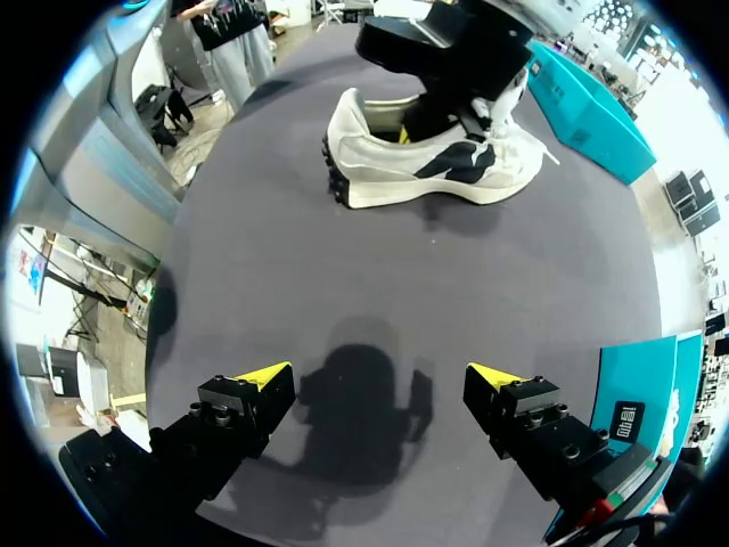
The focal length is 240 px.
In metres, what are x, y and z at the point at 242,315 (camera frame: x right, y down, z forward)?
(-0.147, 0.037, 0.223)

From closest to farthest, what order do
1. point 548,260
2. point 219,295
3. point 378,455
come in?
point 378,455 < point 219,295 < point 548,260

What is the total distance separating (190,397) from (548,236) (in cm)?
50.2

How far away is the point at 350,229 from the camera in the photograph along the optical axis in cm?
25.3

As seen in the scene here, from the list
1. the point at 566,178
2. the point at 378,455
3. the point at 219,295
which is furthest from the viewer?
the point at 566,178

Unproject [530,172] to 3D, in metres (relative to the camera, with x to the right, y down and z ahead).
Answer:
(0.191, -0.137, 0.239)

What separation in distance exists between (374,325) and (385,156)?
0.160 metres

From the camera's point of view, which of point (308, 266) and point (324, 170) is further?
point (324, 170)

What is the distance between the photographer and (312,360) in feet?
0.710

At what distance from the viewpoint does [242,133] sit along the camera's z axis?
0.292 m

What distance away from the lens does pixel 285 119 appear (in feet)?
0.986

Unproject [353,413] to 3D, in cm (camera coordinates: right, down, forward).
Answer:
(-2.6, 12.8, 20.5)

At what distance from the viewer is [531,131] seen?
32.9 centimetres

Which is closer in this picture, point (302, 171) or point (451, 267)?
point (451, 267)

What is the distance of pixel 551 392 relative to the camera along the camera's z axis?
0.203 ft

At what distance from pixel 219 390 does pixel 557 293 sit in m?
0.338

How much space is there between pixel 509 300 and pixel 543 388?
0.197 metres

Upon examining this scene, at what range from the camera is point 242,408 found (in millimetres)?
58

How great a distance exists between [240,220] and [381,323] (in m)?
0.207

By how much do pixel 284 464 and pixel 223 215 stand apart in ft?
0.992

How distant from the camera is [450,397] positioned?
0.213 m

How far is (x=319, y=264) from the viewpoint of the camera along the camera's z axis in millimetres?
241

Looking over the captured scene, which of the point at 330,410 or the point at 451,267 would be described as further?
the point at 451,267
